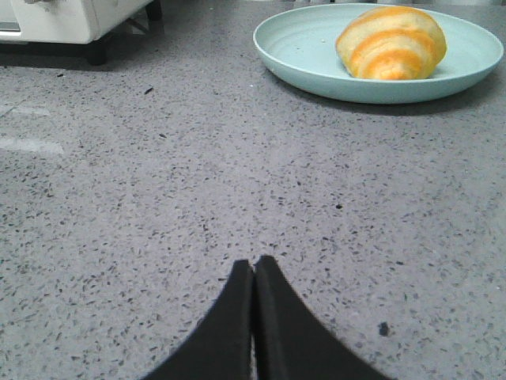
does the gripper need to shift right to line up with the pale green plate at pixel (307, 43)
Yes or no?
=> yes
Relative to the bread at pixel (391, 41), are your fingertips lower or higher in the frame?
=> In the frame, the fingertips appear lower than the bread at pixel (391, 41).
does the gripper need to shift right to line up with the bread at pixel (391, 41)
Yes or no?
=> yes
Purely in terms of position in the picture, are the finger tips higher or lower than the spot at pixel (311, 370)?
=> The finger tips are higher in the picture.
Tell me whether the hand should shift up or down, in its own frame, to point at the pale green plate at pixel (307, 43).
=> Shift up.
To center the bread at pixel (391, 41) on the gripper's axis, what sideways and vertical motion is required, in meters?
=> It's 0.101 m to the right and 0.067 m up in the gripper's frame.
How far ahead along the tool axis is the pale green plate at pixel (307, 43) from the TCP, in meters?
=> Roughly 0.312 m ahead of the tips.
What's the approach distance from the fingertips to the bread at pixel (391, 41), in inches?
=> The bread at pixel (391, 41) is 8.0 in ahead.
